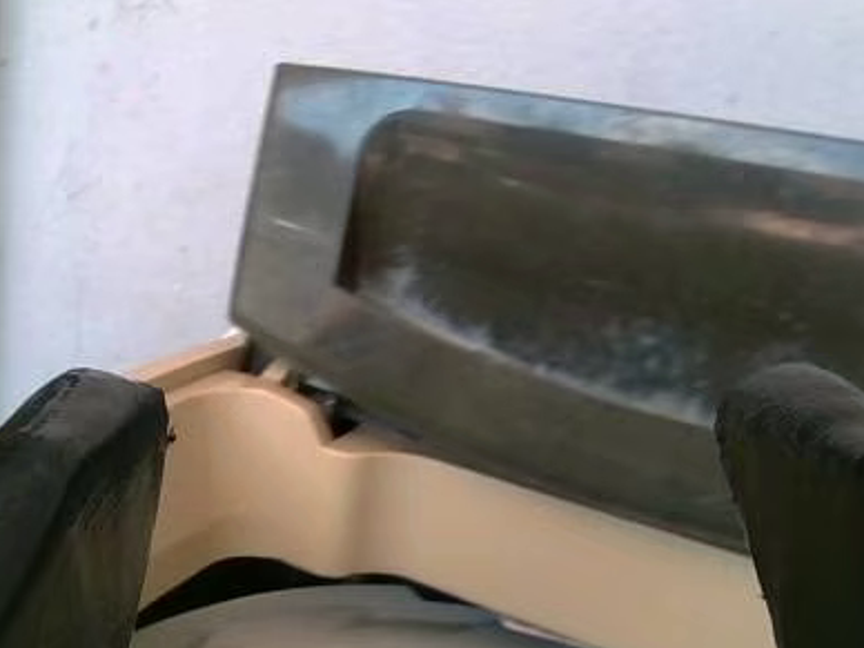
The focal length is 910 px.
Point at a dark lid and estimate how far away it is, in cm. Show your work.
Position in the image: (533, 279)
Edges: (646, 520), (706, 121)
Apparent span = sqrt((706 - 646)^2 + (520 - 121)^2) = 403 px
Actual span ≈ 16.0 cm
Distance = focal length * actual span / apparent span = 910 * 16.0 / 403 = 36.1 cm
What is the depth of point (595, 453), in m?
0.372
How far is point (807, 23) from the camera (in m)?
0.500
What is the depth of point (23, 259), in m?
0.728
